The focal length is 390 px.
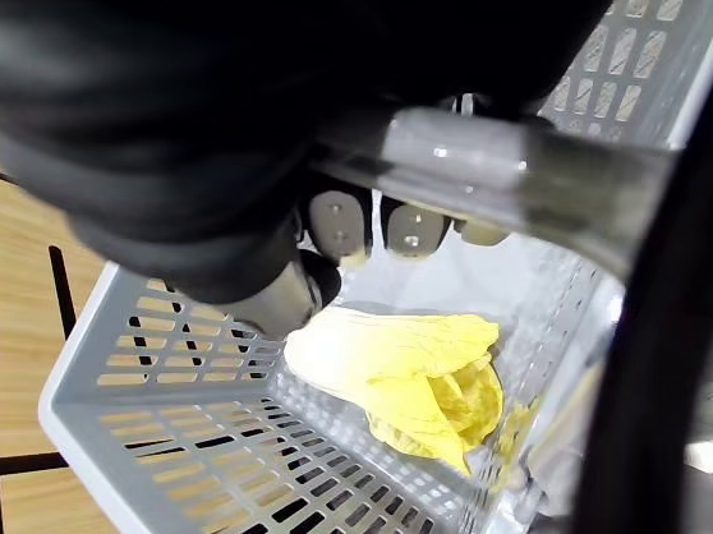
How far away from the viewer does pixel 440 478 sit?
0.305 m

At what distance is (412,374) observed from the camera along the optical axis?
30.4 cm

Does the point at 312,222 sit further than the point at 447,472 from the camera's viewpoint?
No

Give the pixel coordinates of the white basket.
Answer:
[137, 426]

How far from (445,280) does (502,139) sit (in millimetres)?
279

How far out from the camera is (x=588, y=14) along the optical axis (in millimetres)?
64

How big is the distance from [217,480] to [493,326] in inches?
8.73

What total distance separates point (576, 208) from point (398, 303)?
0.295 m

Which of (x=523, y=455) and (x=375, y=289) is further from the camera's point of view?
(x=375, y=289)

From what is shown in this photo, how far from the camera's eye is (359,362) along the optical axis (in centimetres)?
31.6

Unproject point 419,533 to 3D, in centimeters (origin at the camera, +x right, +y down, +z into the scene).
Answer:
(4.4, 18.7, 26.9)

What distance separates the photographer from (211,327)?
0.290 m

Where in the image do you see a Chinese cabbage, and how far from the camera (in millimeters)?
(394,368), 308 millimeters

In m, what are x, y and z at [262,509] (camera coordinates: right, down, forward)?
(-0.055, 0.143, 0.223)

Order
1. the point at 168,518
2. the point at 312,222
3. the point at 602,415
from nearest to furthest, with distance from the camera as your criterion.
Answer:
the point at 602,415 < the point at 312,222 < the point at 168,518

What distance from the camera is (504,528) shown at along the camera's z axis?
0.130 metres

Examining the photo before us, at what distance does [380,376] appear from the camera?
1.012 feet

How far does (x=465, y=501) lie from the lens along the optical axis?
11.38 inches
